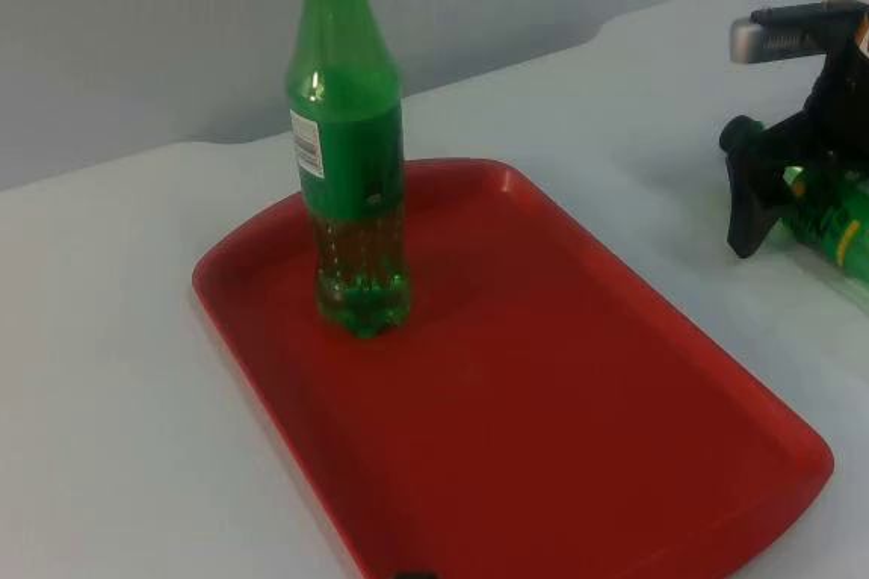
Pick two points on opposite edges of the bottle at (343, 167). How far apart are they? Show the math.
Physical size ≈ 5.6 cm
Endpoints: (299, 170), (402, 165)
Apparent size = √((402 - 299)² + (170 - 165)²) = 103 px
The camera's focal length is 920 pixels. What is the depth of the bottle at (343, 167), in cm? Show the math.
Distance = focal length × physical size / apparent size = 920 × 5.6 / 103 = 50.0 cm
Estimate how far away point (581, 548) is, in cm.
47.9
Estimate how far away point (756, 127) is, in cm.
67.6
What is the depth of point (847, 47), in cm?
56.5
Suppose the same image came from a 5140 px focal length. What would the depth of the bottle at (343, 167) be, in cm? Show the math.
Distance = focal length × physical size / apparent size = 5140 × 5.6 / 103 = 279.5 cm
